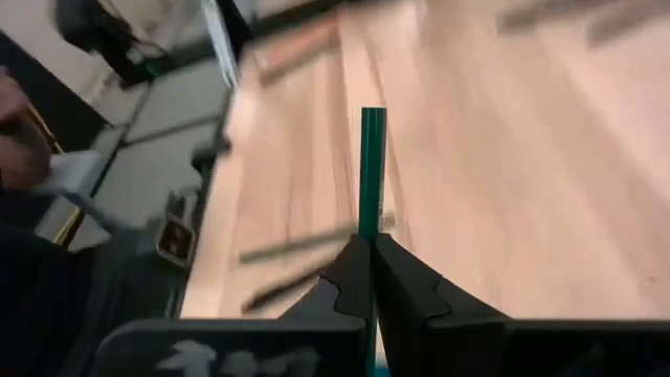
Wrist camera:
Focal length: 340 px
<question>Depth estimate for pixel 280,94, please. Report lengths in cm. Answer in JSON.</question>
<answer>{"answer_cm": 49.9}</answer>
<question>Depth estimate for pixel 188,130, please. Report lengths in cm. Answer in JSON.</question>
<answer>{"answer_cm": 216.0}</answer>
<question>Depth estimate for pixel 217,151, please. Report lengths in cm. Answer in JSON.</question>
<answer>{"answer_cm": 45.5}</answer>
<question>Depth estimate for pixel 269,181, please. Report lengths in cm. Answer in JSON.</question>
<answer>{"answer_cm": 39.5}</answer>
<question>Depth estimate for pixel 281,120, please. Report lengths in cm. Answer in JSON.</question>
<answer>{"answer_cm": 45.9}</answer>
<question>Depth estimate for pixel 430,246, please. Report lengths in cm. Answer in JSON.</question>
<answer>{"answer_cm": 28.5}</answer>
